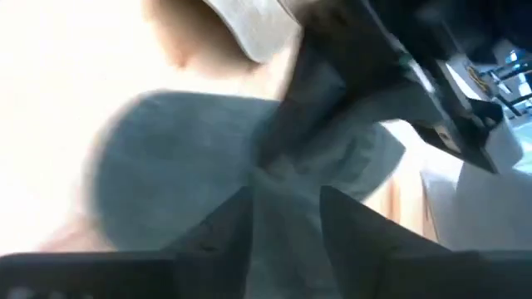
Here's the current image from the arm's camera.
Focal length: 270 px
| Wrist-cam up/down from the tool axis toward the beige hat @ [259, 20] | up |
| fingertips to the beige hat @ [259, 20] along approach axis (cm) | 18.5 |
